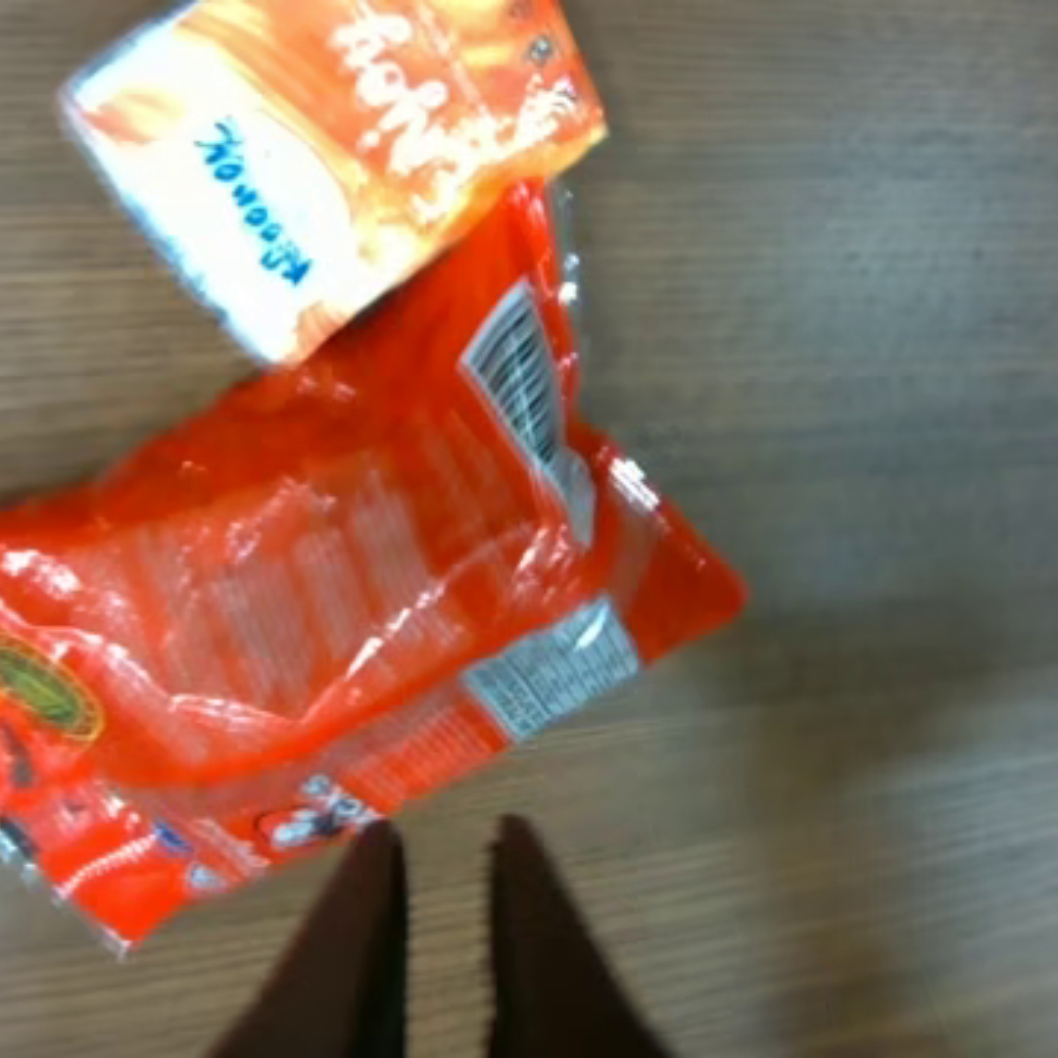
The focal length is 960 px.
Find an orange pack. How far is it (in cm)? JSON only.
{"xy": [218, 648], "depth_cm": 16.7}
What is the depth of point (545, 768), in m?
0.244
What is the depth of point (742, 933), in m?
0.289
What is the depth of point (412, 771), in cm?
18.4
